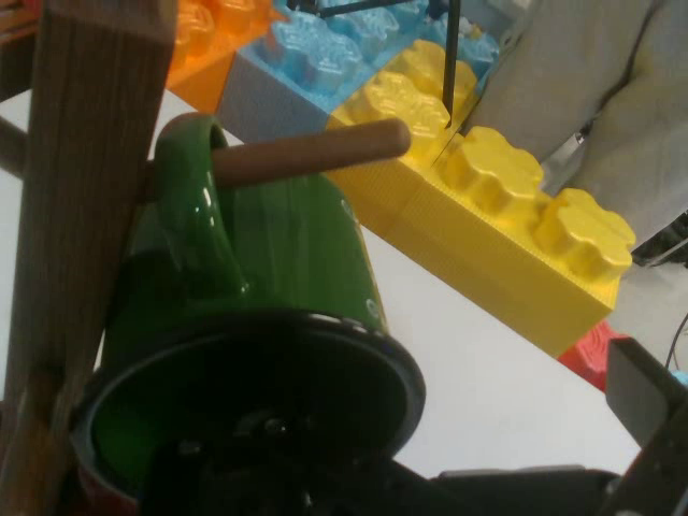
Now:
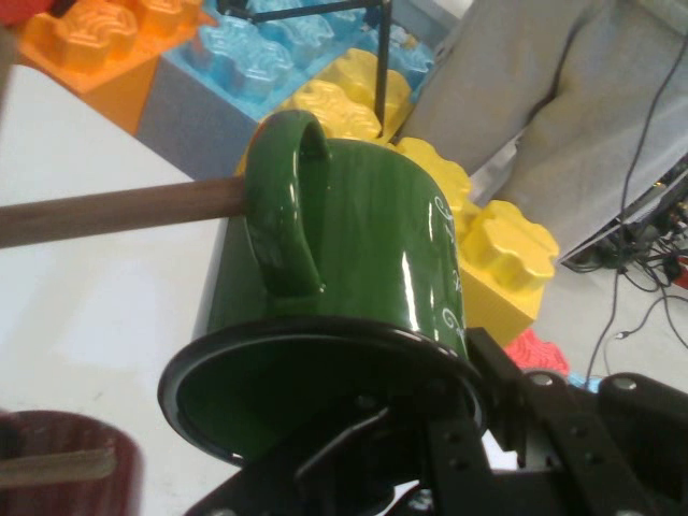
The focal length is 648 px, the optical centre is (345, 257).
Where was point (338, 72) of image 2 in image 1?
[405, 64]
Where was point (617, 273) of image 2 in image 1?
[684, 267]
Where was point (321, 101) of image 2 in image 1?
[391, 92]
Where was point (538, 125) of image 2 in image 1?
[610, 111]
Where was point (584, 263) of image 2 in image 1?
[650, 258]
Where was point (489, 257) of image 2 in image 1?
[565, 246]
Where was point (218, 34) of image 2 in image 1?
[290, 30]
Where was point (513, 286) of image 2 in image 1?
[589, 275]
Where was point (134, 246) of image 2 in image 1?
hidden
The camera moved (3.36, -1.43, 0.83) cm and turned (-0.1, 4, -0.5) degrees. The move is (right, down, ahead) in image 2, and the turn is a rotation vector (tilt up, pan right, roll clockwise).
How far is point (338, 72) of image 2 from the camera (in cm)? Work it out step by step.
Match in image 1: (405, 64)
Lens distortion: small
Corrected for the turn = (405, 64) rotated by (0.1, -4, 0.5) degrees = (361, 64)
Disparity in x = 361 - 338 = 23 px
Pixels from centre = 361 - 345 = 16 px
Depth = (focal length * move right - pixels from centre * move ahead) / disparity = (648 * 3.36 - 16 * 0.83) / 23 = (2177.28 - 13.28) / 23 = 2164 / 23 = 94.1 cm
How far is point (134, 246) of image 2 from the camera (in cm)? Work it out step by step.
Match in image 1: hidden, so can't triangulate
Depth ~ 50.1 cm
